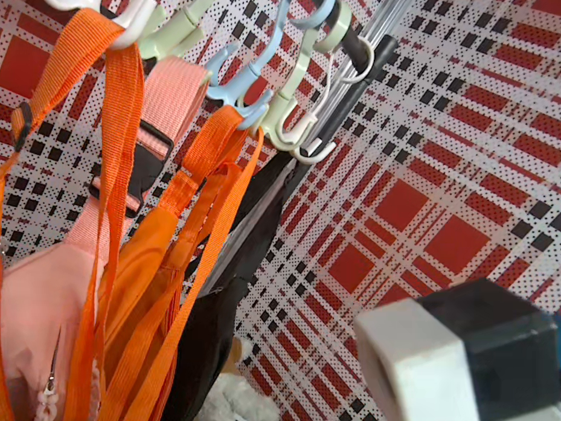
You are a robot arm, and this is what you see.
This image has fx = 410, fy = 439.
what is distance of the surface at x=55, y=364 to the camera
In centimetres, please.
approximately 27.3 centimetres
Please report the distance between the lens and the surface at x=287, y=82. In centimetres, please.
approximately 42.1 centimetres
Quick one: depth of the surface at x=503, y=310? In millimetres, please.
approximately 129 millimetres
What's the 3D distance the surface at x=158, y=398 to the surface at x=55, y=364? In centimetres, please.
approximately 13.7 centimetres
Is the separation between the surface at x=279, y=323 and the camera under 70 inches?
yes
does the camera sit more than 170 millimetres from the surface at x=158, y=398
yes
